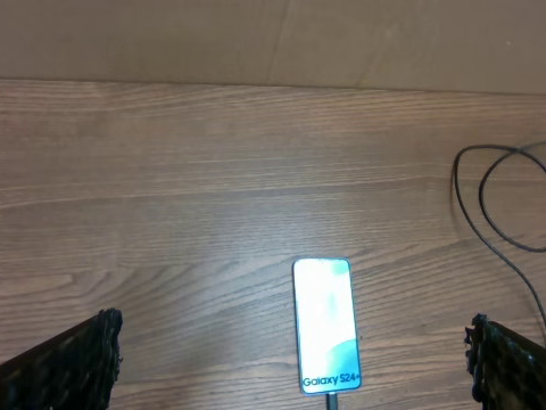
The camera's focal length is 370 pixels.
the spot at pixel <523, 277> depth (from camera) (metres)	0.530
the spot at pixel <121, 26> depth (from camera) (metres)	0.431
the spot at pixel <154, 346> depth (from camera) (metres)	0.423
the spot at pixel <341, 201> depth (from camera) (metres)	0.517
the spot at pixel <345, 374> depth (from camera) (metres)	0.439
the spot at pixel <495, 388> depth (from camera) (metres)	0.083
